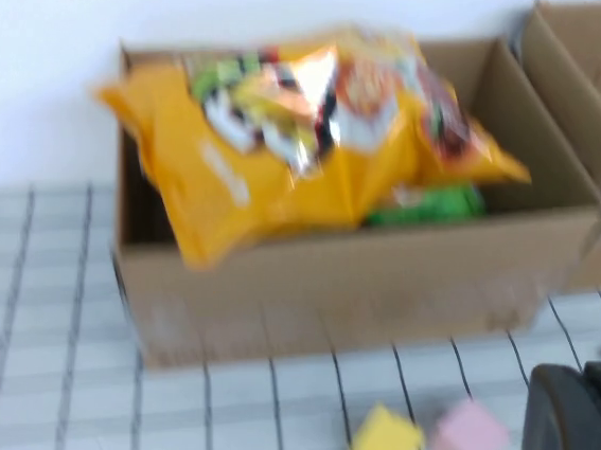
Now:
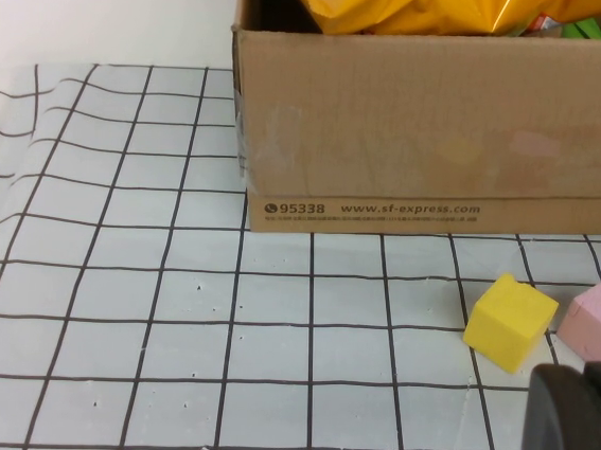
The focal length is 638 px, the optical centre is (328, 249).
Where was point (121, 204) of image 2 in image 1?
[12, 361]
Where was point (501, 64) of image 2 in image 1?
[362, 253]
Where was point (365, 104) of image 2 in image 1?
[243, 290]
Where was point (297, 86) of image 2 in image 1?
[178, 287]
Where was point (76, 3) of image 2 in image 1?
out of view
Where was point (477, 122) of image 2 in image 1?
[346, 288]
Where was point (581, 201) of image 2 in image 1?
[443, 318]
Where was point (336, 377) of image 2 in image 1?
out of view
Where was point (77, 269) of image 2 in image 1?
out of view
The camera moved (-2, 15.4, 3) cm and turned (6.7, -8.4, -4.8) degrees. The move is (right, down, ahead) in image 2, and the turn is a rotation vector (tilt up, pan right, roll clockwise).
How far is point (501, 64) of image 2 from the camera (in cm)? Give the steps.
In image 1: (362, 253)
Lens distortion: small
Without the rotation = (362, 253) rotated by (-6.7, 8.4, 4.8) degrees = (454, 336)
Disparity in y = 336 − 64 = 272 px
Pixels from centre = 336 − 249 = 87 px
Depth = (focal length × move down − pixels from centre × move ahead) ÷ disparity = (638 × 15.4 − 87 × 3) ÷ 272 = (9825.2 − 261) ÷ 272 = 9564.2 ÷ 272 = 35.2 cm
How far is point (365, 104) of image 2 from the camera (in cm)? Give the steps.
In image 1: (243, 290)
Lens distortion: small
Without the rotation = (243, 290) rotated by (-6.7, 8.4, 4.8) degrees = (330, 362)
Disparity in y = 362 − 104 = 258 px
Pixels from centre = 362 − 249 = 113 px
Depth = (focal length × move down − pixels from centre × move ahead) ÷ disparity = (638 × 15.4 − 113 × 3) ÷ 258 = (9825.2 − 339) ÷ 258 = 9486.2 ÷ 258 = 36.8 cm
